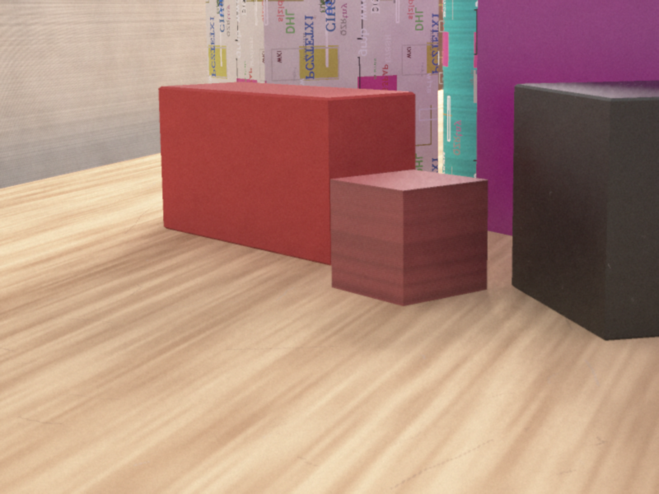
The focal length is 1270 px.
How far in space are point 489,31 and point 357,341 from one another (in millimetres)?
204

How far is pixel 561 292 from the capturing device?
38.1cm

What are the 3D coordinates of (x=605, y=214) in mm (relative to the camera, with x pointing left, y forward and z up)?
(-75, 347, 9)

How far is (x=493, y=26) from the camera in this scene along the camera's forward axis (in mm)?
513

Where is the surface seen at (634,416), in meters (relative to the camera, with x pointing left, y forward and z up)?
(-0.069, 0.288, -0.038)

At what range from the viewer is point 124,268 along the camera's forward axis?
1.516 feet

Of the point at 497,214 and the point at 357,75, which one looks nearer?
the point at 497,214

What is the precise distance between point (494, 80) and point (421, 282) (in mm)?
145

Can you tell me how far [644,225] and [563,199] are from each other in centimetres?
3.3

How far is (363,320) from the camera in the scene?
380mm

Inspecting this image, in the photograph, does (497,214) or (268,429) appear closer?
(268,429)

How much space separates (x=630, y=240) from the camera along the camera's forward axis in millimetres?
349

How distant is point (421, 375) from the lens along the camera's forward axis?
0.32 meters

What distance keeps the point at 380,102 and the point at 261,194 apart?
60 mm

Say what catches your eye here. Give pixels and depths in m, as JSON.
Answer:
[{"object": "block", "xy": [274, 158], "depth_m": 0.479}]

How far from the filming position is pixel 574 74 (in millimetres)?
477

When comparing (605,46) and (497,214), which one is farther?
(497,214)

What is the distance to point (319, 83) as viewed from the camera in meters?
0.58
